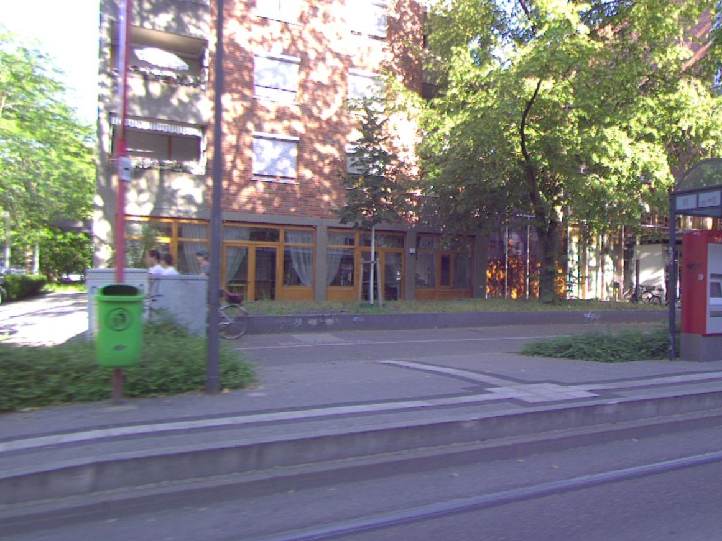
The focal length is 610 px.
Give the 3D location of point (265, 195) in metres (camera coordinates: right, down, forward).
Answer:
(-3.57, -2.76, 24.27)

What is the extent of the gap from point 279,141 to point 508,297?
420 inches

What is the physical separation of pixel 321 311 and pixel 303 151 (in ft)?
36.6

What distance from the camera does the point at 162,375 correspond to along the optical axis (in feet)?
22.2

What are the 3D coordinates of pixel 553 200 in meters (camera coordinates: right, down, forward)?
(7.26, -2.56, 22.30)

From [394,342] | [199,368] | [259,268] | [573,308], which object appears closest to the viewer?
[199,368]

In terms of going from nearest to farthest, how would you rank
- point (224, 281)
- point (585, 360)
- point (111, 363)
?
point (111, 363) < point (585, 360) < point (224, 281)

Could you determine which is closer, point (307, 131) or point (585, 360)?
point (585, 360)

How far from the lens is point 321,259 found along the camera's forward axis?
25.1m

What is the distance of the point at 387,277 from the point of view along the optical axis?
26559 mm

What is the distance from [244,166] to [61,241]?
26.9 meters

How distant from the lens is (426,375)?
7.22 meters

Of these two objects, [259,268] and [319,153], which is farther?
[259,268]

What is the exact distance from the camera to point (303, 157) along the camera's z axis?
24782mm

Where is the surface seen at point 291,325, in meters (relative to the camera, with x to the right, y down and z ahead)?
(-1.58, 1.24, 14.93)

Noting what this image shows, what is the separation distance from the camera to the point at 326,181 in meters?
25.1

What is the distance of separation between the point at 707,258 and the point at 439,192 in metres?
14.7

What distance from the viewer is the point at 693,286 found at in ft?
28.8

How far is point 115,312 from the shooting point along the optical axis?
230 inches

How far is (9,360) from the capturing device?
20.9 ft

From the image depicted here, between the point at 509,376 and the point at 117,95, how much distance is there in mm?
4789

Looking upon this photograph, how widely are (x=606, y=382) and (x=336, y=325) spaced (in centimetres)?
904

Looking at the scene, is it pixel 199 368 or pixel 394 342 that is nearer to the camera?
pixel 199 368
